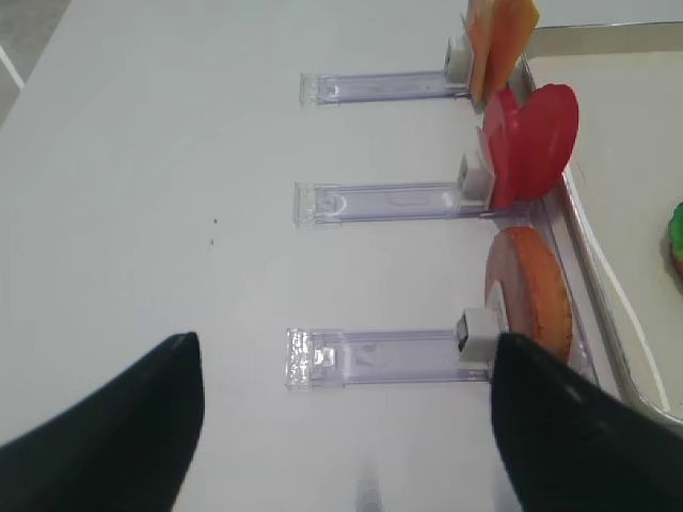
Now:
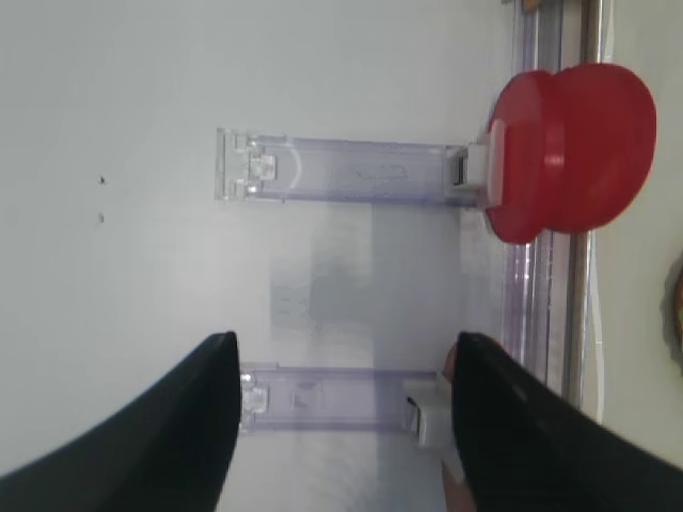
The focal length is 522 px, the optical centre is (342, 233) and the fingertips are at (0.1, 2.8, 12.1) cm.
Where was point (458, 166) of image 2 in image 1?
[462, 174]
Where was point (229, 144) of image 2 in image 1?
[302, 191]
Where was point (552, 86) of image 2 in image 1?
[509, 99]
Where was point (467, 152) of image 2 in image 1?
[465, 155]
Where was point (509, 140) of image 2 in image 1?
[492, 146]
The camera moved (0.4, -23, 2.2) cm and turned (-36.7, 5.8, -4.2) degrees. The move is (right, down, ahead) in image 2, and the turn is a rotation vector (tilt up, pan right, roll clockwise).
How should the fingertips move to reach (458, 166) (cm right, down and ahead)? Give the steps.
Match in image 1: (462, 174)
Lens distortion: small
With the camera's turn undone = (462, 174) rotated by (36.7, -5.8, 4.2) degrees = (458, -237)
Parallax in y = -237 - 166 = -403 px
Pixels from centre = -237 - 233 = -470 px
Depth = (focal length * move down - pixels from centre * move ahead) / parallax = (522 * (-23) - (-470) * 2.2) / (-403) = (-12006 - (-1034)) / (-403) = -10972 / (-403) = 27.2 cm
Right of the camera = (x - centre x) * depth / focal length = (458 - 342) * 27.2 / 522 = 6.0 cm
Down from the camera = (y - centre y) * depth / focal length = (166 - 233) * 27.2 / 522 = -3.5 cm
Offset = (right, down, depth) - fingertips = (6.0, -3.5, 27.2) - (0.1, 2.8, 12.1) = (5.9, -6.3, 15.1) cm
Between the fingers? no
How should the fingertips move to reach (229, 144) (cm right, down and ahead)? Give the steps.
Match in image 1: (302, 191)
Lens distortion: small
With the camera's turn undone = (302, 191) rotated by (36.7, -5.8, 4.2) degrees = (244, -237)
Parallax in y = -237 - 144 = -381 px
Pixels from centre = -237 - 233 = -470 px
Depth = (focal length * move down - pixels from centre * move ahead) / parallax = (522 * (-23) - (-470) * 2.2) / (-381) = (-12006 - (-1034)) / (-381) = -10972 / (-381) = 28.8 cm
Right of the camera = (x - centre x) * depth / focal length = (229 - 342) * 28.8 / 522 = -6.2 cm
Down from the camera = (y - centre y) * depth / focal length = (144 - 233) * 28.8 / 522 = -4.9 cm
Offset = (right, down, depth) - fingertips = (-6.2, -4.9, 28.8) - (0.1, 2.8, 12.1) = (-6.3, -7.7, 16.7) cm
Between the fingers? no
